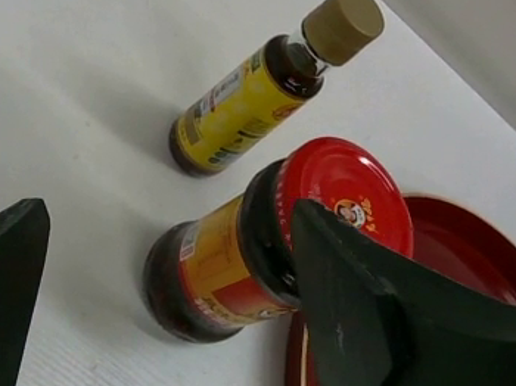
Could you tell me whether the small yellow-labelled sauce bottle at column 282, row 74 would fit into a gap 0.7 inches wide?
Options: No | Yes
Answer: No
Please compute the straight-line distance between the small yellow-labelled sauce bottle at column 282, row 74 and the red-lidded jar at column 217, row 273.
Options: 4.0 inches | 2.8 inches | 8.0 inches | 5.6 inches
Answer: 4.0 inches
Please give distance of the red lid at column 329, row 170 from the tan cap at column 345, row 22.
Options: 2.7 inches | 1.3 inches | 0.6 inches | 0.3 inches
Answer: 2.7 inches
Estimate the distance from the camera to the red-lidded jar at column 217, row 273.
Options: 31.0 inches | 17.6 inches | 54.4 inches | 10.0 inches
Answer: 10.0 inches
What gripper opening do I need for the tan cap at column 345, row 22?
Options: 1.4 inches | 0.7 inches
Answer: 1.4 inches
